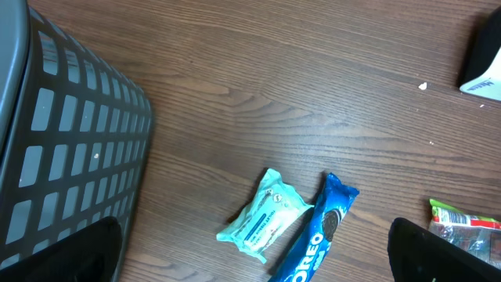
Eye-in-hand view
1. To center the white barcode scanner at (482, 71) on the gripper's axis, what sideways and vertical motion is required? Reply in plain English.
297 millimeters to the right and 11 millimeters up should do it.
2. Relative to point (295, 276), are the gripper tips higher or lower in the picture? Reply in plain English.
In the picture, the gripper tips appear higher than point (295, 276).
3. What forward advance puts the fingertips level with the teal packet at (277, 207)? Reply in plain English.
It's 209 millimeters.
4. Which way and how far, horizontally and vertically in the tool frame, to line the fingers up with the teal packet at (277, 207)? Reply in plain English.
In the gripper's own frame, pointing the fingers straight at the teal packet at (277, 207) calls for a shift of 36 millimeters to the right and 167 millimeters down.
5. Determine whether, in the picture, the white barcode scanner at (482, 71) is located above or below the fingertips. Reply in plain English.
The white barcode scanner at (482, 71) appears above the fingertips in the picture.
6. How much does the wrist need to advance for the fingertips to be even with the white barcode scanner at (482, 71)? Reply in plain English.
Close to 261 millimeters.
